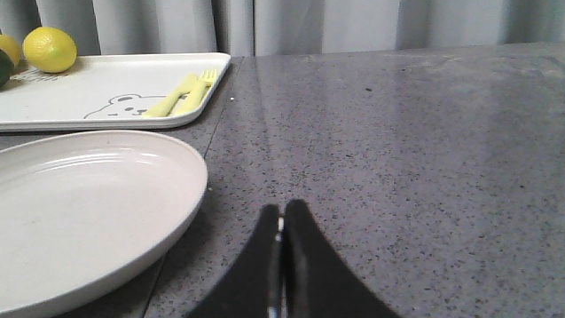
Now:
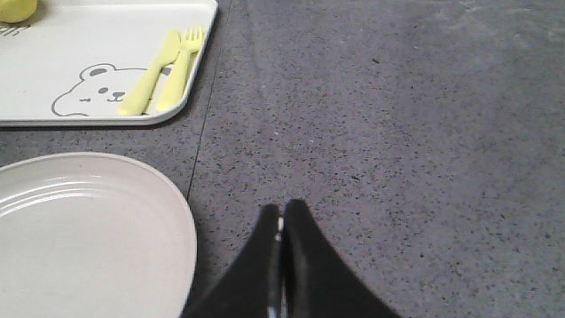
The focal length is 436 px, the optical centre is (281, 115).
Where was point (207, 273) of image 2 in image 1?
[216, 211]
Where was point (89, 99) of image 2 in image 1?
[116, 114]
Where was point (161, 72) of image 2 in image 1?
[179, 98]
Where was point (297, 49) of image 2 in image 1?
[299, 84]
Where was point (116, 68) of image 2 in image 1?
[141, 96]
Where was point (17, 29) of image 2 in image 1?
[56, 77]
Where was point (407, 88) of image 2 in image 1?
[396, 104]
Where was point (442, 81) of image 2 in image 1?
[427, 99]
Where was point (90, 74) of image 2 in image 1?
[118, 100]
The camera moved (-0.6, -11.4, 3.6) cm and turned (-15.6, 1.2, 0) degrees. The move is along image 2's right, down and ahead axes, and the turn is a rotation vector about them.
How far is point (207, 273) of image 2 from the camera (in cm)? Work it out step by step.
Match in image 1: (216, 211)
Lens distortion: small
Corrected for the turn = (216, 211) rotated by (15.6, -1.2, 0) degrees = (208, 91)
Disparity in y = 91 - 273 = -182 px
Pixels from centre = 91 - 115 = -24 px
Depth = (focal length × move down - pixels from centre × move ahead) / disparity = (436 × (-11.4) - (-24) × 3.6) / (-182) = (-4970.4 - (-86.4)) / (-182) = -4884 / (-182) = 26.8 cm
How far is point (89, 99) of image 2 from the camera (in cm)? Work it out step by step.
Match in image 1: (116, 114)
Lens distortion: small
Corrected for the turn = (116, 114) rotated by (15.6, -1.2, 0) degrees = (99, -8)
Disparity in y = -8 - 99 = -107 px
Pixels from centre = -8 - 115 = -123 px
Depth = (focal length × move down - pixels from centre × move ahead) / disparity = (436 × (-11.4) - (-123) × 3.6) / (-107) = (-4970.4 - (-442.8)) / (-107) = -4527.6 / (-107) = 42.3 cm
